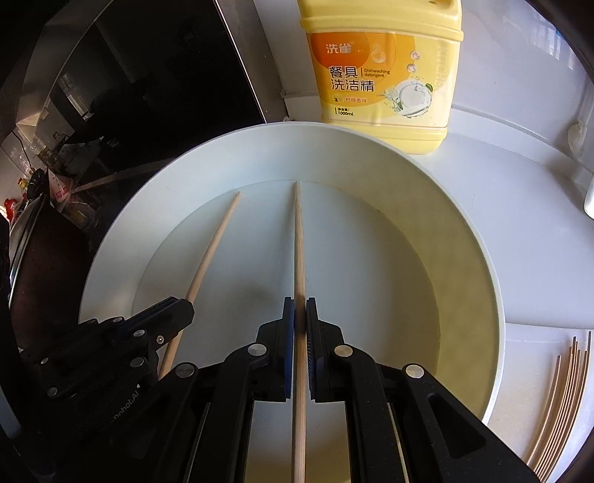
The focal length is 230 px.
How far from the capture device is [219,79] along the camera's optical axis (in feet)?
0.582

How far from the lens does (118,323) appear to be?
102 mm

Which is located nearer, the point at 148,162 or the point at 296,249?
the point at 296,249

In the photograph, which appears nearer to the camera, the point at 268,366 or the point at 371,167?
the point at 268,366

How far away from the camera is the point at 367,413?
0.161ft

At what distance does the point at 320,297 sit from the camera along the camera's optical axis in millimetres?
149

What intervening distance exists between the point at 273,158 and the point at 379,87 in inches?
4.49

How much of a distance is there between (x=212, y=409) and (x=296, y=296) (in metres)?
0.085

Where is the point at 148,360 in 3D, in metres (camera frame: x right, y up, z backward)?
(-0.069, -0.049, -0.079)

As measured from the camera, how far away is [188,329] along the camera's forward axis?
0.156 m

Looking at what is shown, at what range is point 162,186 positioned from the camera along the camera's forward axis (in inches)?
6.88

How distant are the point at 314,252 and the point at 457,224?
0.323ft

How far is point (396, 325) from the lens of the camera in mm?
131

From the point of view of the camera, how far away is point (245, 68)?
0.551 ft

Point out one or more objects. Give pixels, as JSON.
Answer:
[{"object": "white counter", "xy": [520, 178]}]

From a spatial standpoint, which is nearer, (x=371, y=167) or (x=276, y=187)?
(x=371, y=167)

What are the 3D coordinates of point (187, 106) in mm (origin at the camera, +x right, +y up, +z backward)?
(-135, 180, -212)

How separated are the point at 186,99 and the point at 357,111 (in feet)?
0.648
